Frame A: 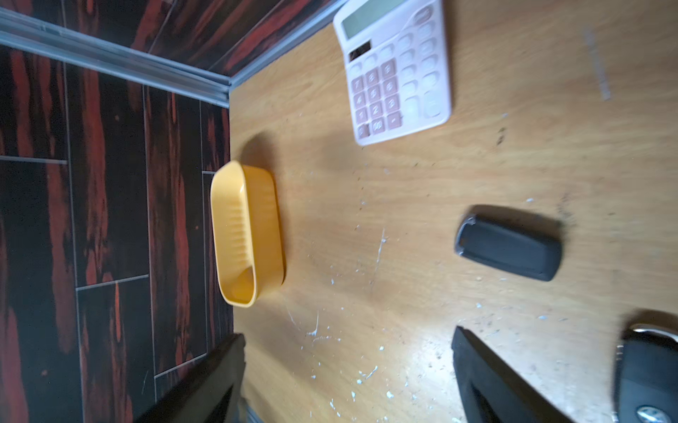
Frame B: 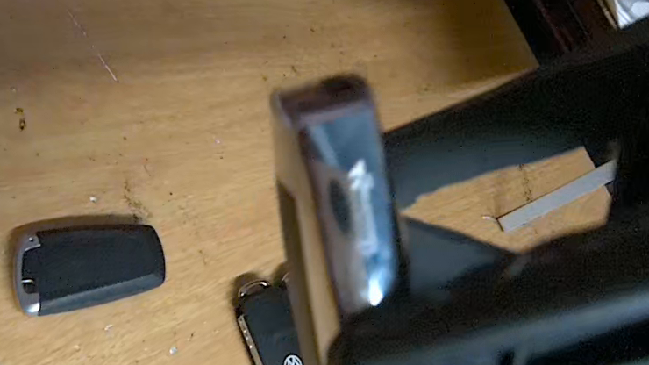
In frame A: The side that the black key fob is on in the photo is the right.
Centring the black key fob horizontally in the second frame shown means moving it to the right.
